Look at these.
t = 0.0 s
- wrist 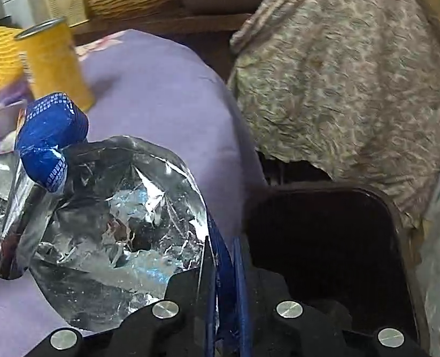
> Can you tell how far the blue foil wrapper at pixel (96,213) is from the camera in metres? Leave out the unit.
0.116
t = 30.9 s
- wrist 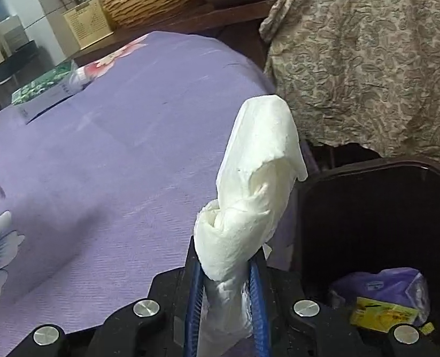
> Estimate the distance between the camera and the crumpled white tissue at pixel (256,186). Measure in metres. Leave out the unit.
0.087
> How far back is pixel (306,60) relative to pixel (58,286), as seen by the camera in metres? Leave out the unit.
0.495
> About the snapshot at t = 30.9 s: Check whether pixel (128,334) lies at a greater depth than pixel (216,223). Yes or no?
no
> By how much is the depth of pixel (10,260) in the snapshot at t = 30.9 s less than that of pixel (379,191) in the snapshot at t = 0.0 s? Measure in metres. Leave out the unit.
0.199
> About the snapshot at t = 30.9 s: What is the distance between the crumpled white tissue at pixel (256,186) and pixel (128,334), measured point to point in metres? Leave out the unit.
0.050
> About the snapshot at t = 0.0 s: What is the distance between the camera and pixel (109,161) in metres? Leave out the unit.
0.118
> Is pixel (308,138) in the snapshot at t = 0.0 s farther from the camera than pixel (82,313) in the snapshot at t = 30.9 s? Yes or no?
yes
